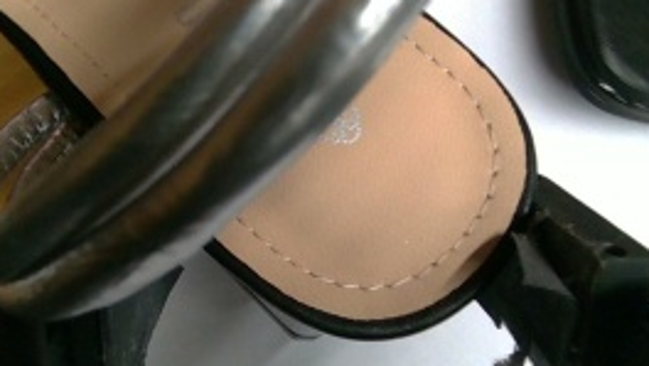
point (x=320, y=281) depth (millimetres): 79
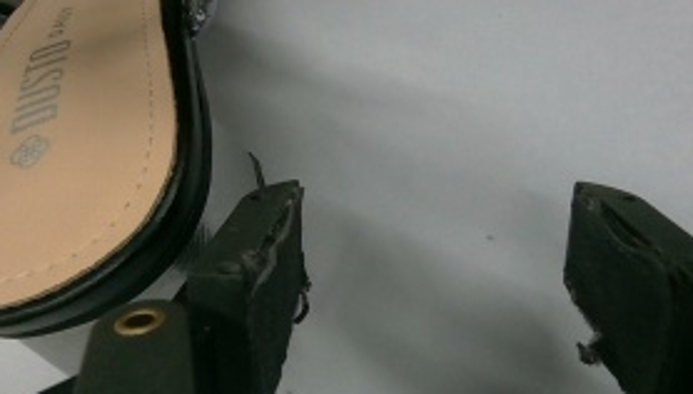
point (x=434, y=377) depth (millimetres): 118
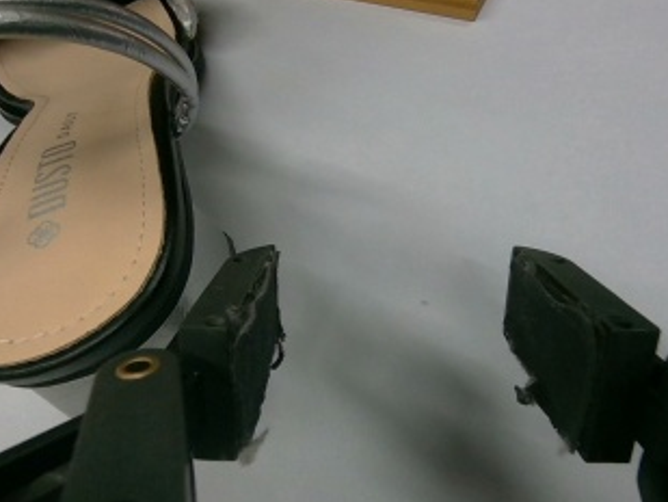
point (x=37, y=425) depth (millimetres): 137
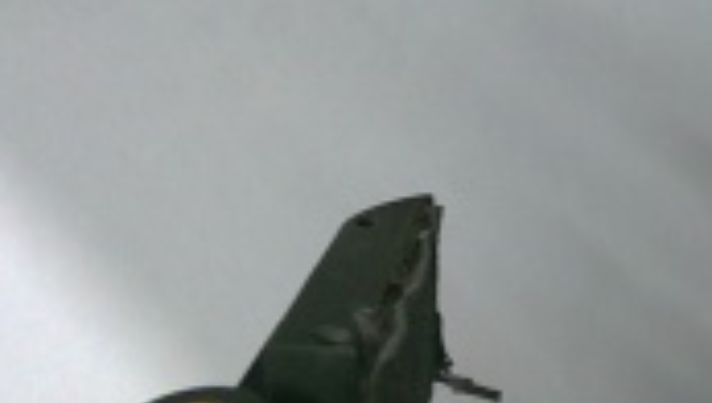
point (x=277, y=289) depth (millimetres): 199
